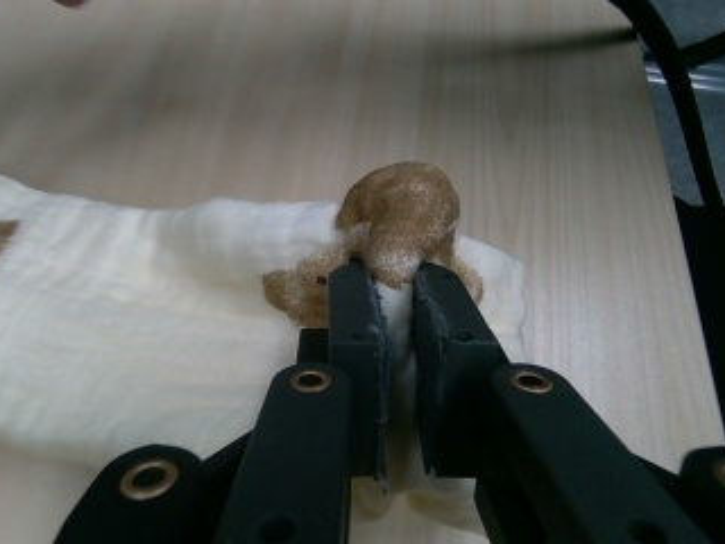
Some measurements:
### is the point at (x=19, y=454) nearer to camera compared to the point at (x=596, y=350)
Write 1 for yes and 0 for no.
1

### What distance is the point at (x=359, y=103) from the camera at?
8.6 in, roughly.

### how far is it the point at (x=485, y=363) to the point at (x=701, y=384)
About 5.3 in.

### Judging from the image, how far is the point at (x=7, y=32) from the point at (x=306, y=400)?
About 10.3 in.

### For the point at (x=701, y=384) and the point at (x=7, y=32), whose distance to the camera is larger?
The point at (x=7, y=32) is further.

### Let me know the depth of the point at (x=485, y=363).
About 3.0 in from the camera.

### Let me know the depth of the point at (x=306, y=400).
I'd estimate 2.6 in.

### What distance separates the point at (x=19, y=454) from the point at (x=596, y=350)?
That's roughly 7.4 in.

